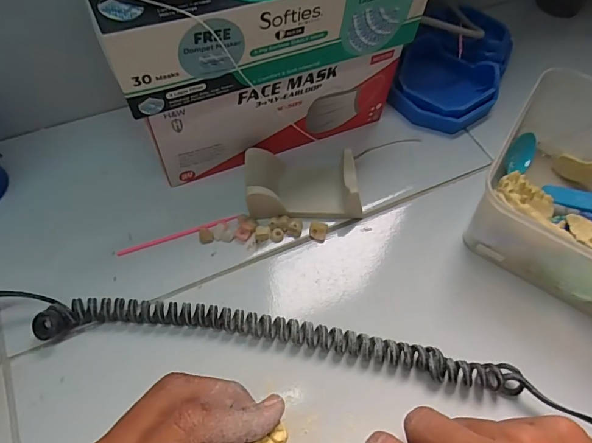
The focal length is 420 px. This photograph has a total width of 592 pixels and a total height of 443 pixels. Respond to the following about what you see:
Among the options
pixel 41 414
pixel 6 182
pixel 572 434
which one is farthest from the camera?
pixel 6 182

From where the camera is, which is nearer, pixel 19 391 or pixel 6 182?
pixel 19 391

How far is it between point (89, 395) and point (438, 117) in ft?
1.132

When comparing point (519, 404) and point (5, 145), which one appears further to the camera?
point (5, 145)

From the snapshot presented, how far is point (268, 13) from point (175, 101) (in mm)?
78

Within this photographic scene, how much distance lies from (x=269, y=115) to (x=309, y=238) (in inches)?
3.87

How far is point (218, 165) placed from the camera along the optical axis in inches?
13.36

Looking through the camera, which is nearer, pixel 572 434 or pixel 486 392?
pixel 572 434

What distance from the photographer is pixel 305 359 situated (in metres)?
0.279

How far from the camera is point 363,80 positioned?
0.331 metres

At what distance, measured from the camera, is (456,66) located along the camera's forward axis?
1.320 ft

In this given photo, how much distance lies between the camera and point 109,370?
10.50 inches

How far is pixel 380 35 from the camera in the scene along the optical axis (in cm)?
29.3

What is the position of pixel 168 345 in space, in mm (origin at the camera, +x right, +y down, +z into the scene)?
(-84, 82, 277)

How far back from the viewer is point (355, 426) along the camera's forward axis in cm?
26.0

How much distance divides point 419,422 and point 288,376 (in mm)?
85

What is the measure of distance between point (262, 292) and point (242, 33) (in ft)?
0.553

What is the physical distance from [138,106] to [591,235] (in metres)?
0.321

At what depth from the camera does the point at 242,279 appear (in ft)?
1.003

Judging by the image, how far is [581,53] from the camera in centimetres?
48.6

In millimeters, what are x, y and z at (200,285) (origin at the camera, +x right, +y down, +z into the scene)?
(-69, 46, 301)

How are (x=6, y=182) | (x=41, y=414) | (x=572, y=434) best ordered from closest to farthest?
1. (x=572, y=434)
2. (x=41, y=414)
3. (x=6, y=182)

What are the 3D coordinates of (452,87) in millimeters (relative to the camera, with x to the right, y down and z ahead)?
(149, -128, 401)
